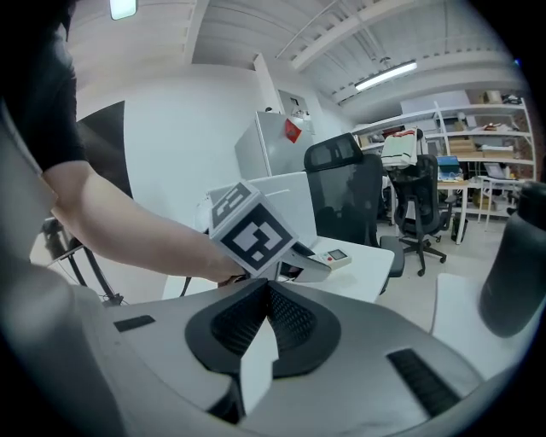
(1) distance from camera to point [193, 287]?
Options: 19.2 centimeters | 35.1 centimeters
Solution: 35.1 centimeters
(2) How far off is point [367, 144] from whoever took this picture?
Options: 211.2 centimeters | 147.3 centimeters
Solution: 211.2 centimeters
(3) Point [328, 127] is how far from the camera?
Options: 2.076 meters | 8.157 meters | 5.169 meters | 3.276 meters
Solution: 2.076 meters
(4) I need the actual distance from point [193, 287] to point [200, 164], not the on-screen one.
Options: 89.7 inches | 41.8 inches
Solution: 41.8 inches
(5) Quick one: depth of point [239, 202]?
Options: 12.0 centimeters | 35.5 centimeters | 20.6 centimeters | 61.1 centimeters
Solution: 12.0 centimeters
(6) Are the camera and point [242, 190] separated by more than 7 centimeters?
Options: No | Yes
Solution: Yes
